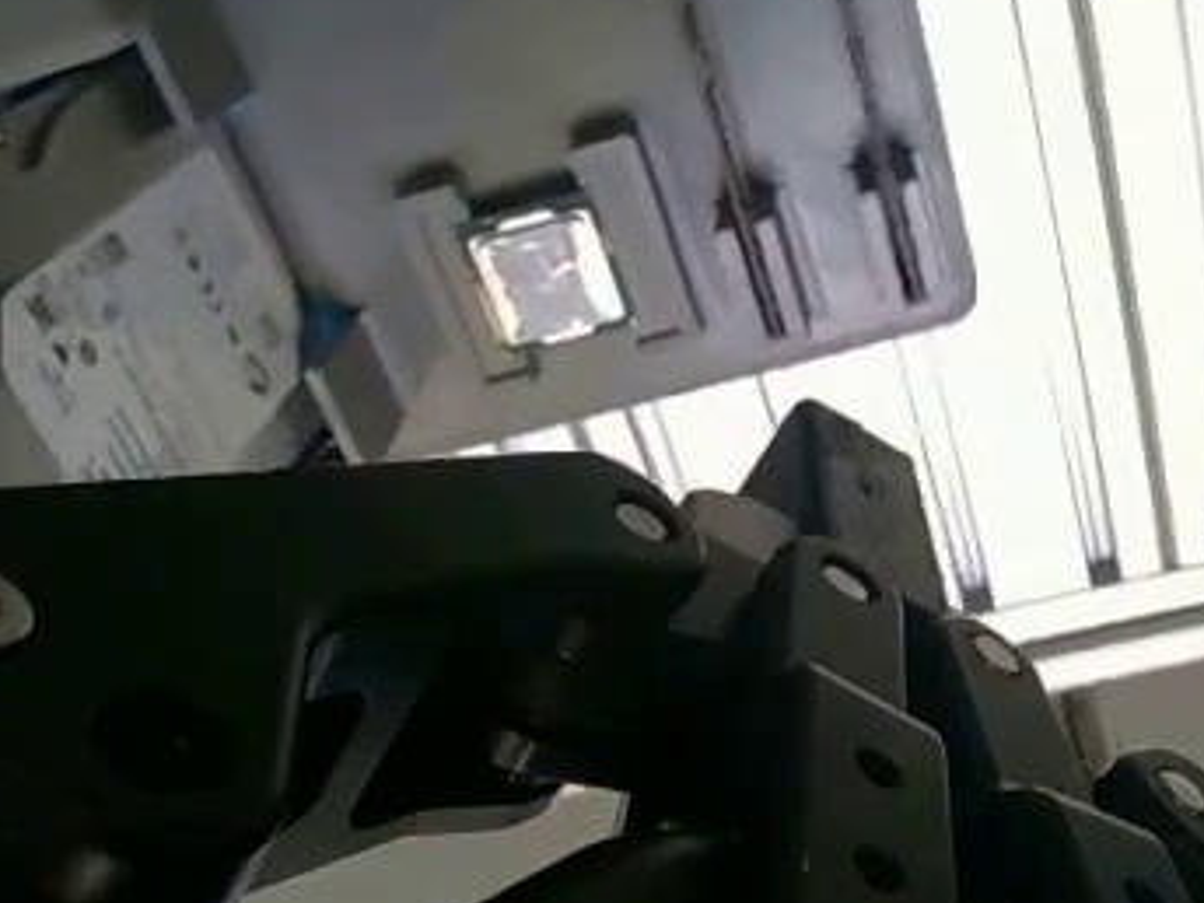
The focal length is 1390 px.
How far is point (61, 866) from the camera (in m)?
0.066
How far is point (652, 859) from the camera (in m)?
0.084
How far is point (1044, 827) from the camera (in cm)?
9.7
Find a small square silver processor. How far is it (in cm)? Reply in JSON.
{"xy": [544, 264], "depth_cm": 34.7}
